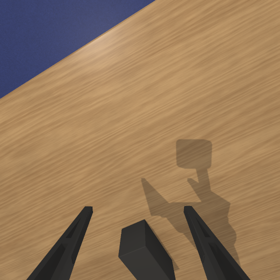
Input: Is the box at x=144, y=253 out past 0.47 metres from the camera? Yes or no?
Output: No.
